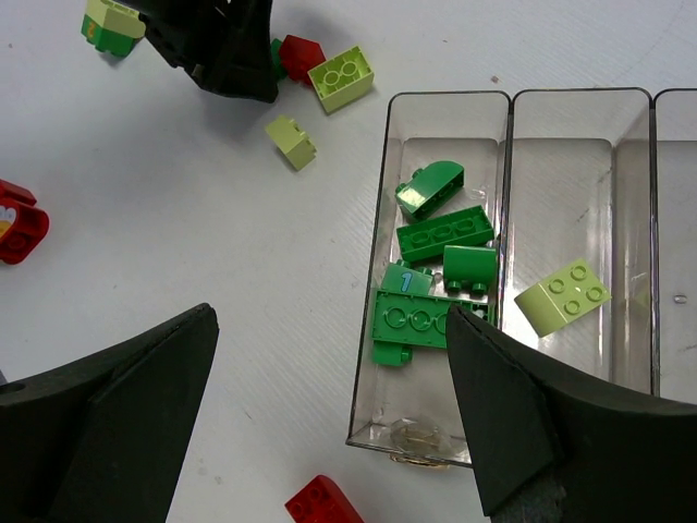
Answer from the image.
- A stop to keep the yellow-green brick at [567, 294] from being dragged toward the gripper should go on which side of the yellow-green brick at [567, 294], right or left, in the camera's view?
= left
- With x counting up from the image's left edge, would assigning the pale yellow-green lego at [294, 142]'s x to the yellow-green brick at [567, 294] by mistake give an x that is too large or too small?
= too small
